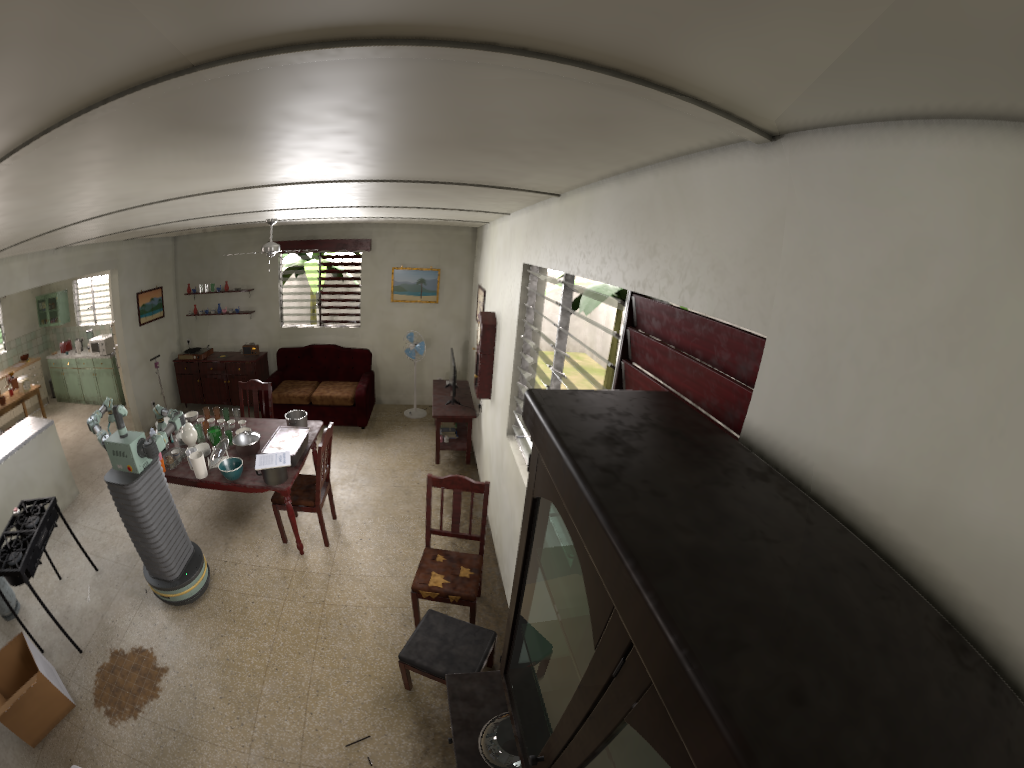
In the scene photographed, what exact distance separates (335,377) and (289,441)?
257.1 cm

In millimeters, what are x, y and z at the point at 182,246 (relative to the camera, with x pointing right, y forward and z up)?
(-4912, 4072, 2050)

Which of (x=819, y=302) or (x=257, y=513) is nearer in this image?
(x=819, y=302)

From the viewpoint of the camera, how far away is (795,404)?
18.88 inches

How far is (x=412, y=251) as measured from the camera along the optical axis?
4897 millimetres

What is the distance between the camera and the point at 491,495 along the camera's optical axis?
10.682 feet

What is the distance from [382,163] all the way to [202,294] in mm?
5351

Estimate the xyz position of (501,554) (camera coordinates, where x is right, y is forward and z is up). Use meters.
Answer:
(-0.080, 2.760, -1.294)

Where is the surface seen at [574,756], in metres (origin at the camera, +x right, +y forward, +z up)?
(0.098, 0.404, -0.583)

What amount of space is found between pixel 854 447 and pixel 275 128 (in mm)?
1215

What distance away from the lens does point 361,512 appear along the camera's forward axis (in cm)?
325.0

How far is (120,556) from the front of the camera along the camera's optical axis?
1867mm

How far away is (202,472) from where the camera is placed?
83.55 inches

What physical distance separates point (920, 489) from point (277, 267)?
5.962 metres

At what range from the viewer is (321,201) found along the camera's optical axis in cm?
209.4

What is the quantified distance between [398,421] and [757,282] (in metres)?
4.978

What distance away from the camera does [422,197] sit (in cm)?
202.3

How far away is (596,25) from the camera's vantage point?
292 millimetres

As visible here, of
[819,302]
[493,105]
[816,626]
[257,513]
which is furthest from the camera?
[257,513]

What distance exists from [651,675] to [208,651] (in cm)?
286.3

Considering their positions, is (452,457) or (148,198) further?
(452,457)

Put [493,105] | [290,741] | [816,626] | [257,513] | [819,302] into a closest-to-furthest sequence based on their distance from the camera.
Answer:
[816,626] < [819,302] < [493,105] < [290,741] < [257,513]
